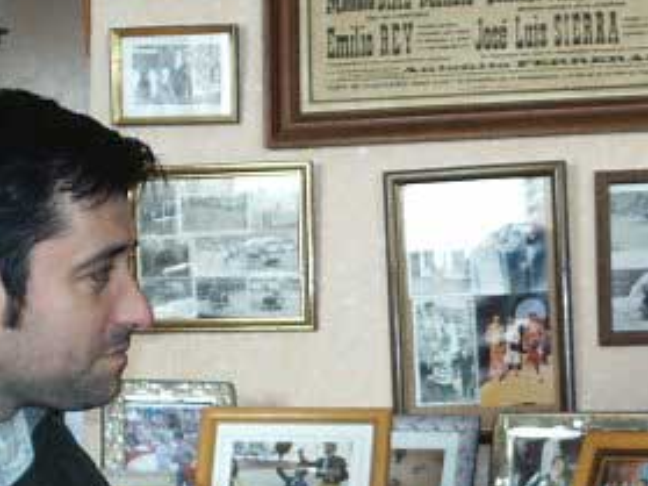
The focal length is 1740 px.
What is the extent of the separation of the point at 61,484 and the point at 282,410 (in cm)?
73

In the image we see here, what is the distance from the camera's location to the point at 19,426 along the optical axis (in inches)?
80.3

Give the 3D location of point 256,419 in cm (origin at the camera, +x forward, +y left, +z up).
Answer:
(280, 11, -28)

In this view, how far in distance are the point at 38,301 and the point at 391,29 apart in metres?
1.19

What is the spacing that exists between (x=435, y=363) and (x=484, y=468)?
19cm

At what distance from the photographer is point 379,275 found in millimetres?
2967

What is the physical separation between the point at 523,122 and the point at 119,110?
0.72 m

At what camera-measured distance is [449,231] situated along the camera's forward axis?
291cm

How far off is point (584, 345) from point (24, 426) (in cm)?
111

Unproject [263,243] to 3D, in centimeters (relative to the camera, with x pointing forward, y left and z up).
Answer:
(301, 10, 0)

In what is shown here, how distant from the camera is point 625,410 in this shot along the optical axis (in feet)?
9.22

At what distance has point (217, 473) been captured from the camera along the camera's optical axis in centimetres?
279

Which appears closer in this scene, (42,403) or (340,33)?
(42,403)

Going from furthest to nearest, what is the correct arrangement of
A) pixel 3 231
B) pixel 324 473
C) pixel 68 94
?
pixel 68 94
pixel 324 473
pixel 3 231

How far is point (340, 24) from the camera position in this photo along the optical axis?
9.77 ft

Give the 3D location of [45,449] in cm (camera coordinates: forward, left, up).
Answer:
(209, 33, -25)

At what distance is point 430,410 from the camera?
290 cm

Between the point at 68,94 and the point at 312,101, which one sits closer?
the point at 312,101

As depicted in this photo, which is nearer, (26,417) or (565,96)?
(26,417)

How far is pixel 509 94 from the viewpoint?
9.47 ft

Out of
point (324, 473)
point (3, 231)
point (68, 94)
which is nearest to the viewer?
point (3, 231)

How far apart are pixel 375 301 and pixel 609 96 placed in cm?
53

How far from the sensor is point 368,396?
2.96 m
